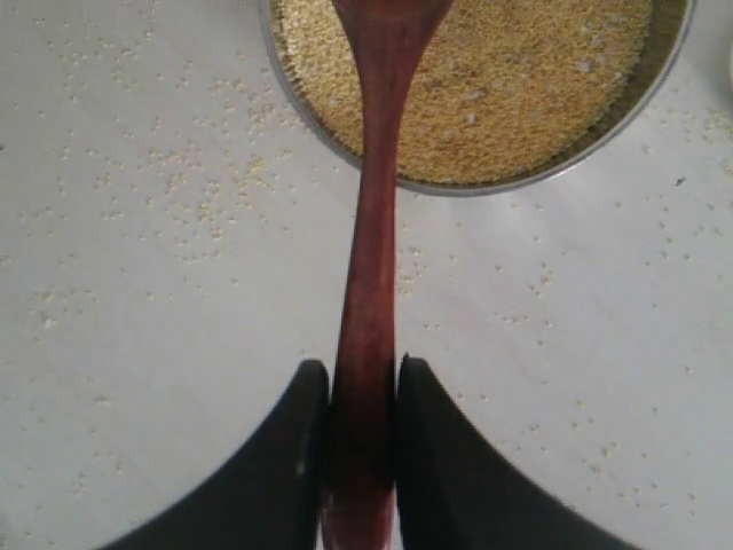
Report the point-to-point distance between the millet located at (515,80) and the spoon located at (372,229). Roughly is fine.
roughly 0.12 m

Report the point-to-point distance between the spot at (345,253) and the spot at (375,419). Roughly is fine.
roughly 0.16 m

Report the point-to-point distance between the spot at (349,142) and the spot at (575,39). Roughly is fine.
roughly 0.09 m

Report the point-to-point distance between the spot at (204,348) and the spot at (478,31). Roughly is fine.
roughly 0.18 m

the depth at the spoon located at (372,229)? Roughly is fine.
About 0.11 m.

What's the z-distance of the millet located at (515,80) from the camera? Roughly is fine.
It's about 0.21 m away.

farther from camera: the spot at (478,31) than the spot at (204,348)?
No

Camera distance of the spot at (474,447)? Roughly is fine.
I'd estimate 0.08 m.

